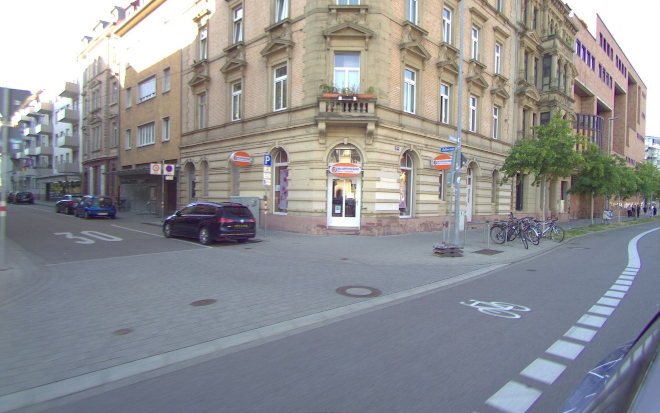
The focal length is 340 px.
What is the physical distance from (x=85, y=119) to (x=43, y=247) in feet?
102

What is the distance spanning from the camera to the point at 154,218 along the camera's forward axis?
21.4 metres

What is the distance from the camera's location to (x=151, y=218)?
70.4 ft

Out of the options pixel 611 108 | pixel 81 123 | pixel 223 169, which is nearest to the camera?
pixel 223 169

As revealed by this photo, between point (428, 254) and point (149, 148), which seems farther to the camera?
point (149, 148)

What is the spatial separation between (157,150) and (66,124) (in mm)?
25125

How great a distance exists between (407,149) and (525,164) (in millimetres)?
8740

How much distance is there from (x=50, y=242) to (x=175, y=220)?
3924 millimetres

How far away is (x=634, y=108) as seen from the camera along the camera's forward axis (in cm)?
5291

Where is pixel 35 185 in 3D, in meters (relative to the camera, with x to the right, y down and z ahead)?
(-44.61, -2.52, 52.45)

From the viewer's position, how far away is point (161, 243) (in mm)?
11520

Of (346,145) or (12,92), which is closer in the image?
(12,92)

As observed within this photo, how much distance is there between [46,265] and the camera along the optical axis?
7.81 m

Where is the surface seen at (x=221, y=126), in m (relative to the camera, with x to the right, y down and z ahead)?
(-5.74, -4.02, 18.83)

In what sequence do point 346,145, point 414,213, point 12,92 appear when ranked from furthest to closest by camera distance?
point 414,213
point 346,145
point 12,92

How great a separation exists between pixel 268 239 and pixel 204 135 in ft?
33.1

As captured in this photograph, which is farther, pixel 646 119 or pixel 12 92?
pixel 646 119

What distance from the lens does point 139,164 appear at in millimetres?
26500

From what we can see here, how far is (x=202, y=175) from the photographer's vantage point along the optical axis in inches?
808

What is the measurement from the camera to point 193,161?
2080 cm

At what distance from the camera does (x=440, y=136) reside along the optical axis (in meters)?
16.8

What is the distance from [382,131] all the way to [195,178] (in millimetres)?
12103

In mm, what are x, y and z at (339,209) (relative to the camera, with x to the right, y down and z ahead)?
(584, 291, 14650)
